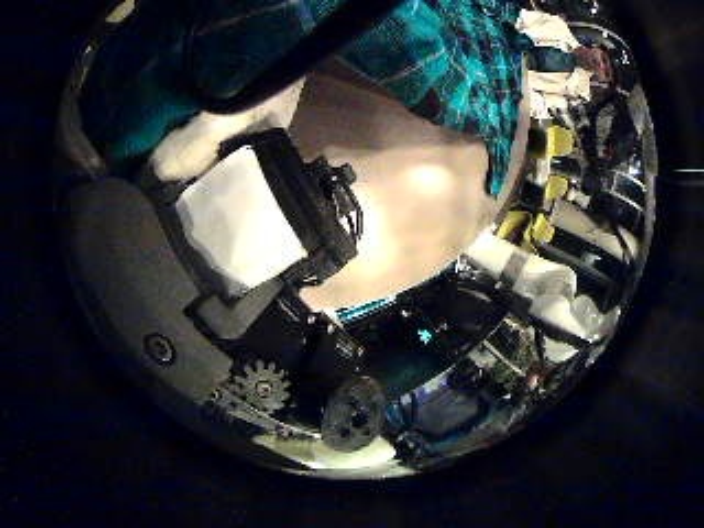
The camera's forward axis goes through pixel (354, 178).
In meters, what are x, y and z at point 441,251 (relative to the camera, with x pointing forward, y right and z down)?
(0.234, 0.138, 0.118)

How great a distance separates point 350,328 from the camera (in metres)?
0.295

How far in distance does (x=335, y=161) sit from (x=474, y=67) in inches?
9.47

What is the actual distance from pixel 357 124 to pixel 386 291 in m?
0.229

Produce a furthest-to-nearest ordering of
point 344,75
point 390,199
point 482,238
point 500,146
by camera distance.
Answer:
point 482,238, point 500,146, point 390,199, point 344,75

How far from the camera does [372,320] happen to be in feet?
1.011

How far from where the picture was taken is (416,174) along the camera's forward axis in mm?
180

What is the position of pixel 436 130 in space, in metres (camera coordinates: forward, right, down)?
(0.177, 0.095, -0.055)

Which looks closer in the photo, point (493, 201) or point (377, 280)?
point (377, 280)

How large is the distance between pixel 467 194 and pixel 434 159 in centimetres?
10.1

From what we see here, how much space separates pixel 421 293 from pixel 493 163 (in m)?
0.348

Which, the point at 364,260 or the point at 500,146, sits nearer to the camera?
the point at 364,260

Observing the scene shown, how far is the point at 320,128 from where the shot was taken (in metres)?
0.133

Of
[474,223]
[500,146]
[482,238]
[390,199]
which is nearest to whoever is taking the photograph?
[390,199]

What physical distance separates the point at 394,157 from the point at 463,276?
468 mm

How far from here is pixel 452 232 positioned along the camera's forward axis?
9.14 inches

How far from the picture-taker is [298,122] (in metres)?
0.126

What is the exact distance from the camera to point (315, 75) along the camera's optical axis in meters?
0.122

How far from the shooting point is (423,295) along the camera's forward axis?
1.147 ft

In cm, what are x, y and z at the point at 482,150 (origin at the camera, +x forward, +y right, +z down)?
(21.9, 20.2, -4.3)

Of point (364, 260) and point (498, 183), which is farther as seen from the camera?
point (498, 183)

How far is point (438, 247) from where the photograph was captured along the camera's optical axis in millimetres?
229

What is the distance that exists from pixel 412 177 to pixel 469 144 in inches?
4.43
